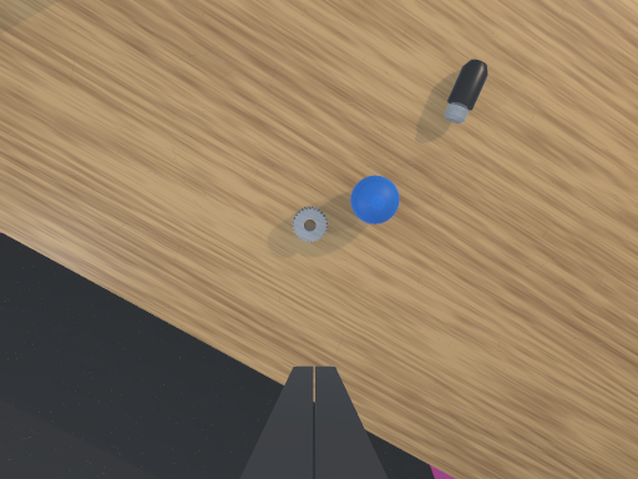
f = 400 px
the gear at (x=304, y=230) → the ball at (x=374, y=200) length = 7.1 centimeters.
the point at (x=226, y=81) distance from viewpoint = 35.0 centimeters.
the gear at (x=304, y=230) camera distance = 36.0 centimeters.
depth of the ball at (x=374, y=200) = 32.9 centimeters.
